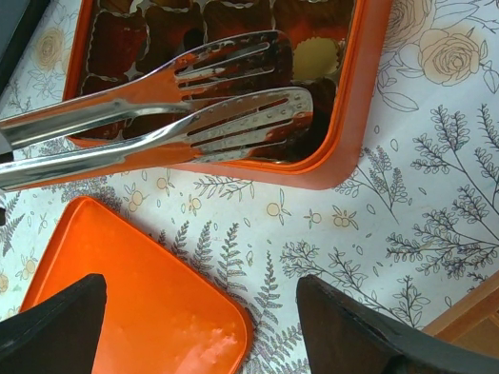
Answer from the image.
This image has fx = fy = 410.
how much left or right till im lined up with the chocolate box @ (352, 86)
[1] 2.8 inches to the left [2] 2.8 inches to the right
2
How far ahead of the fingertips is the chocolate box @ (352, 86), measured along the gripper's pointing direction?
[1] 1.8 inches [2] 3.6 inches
2
